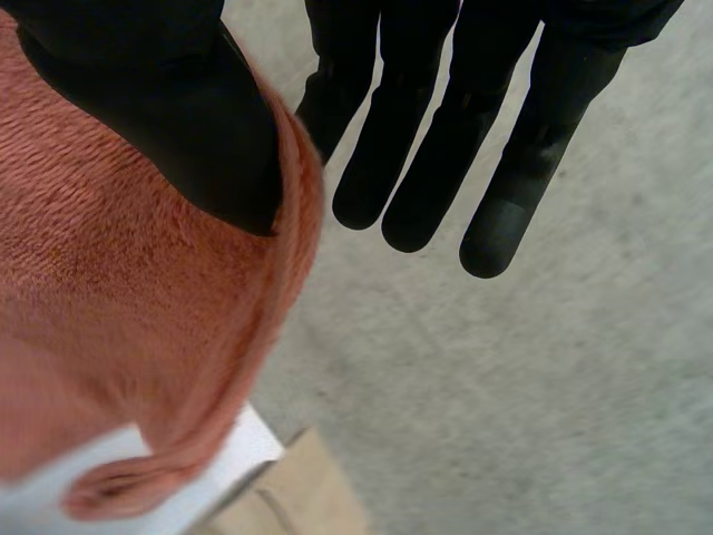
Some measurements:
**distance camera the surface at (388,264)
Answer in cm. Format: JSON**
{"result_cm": 66.9}

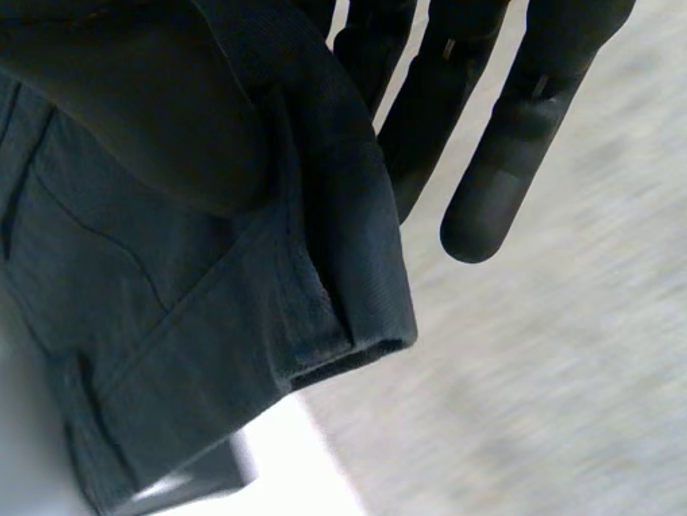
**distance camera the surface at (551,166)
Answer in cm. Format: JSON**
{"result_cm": 52.0}

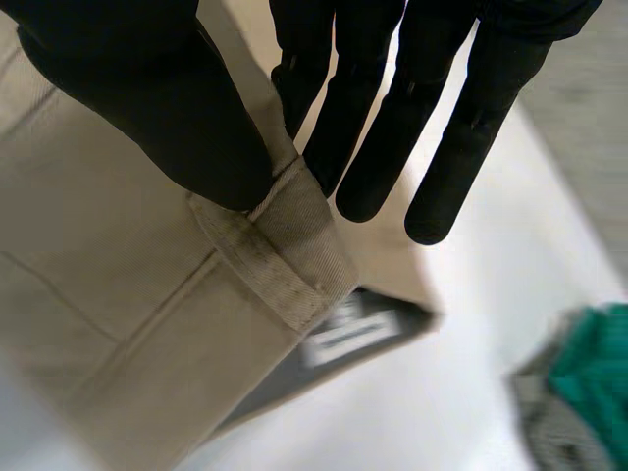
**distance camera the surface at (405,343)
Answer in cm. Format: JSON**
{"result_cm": 27.2}

